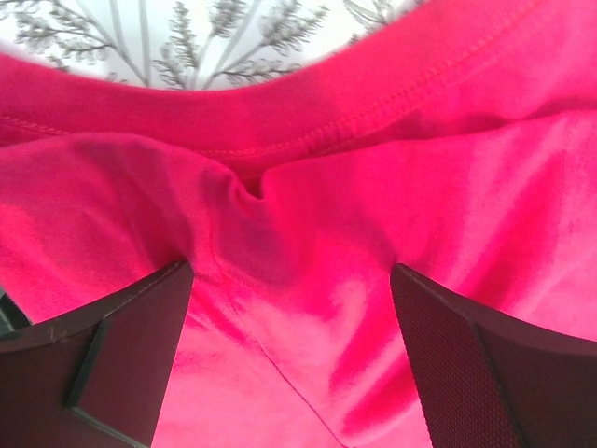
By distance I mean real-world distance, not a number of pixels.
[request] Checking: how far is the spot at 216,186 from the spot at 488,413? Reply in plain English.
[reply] The spot at 488,413 lies at a distance from the spot at 216,186 of about 3.8 inches.
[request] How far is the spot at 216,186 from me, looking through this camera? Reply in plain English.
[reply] The camera depth at the spot at 216,186 is 4.9 inches.
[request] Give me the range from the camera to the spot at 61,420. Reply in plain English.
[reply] In camera coordinates, the spot at 61,420 has a depth of 2.7 inches.
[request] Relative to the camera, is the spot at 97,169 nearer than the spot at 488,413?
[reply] no
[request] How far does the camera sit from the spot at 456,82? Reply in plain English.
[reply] From the lens, the spot at 456,82 is about 4.6 inches away.
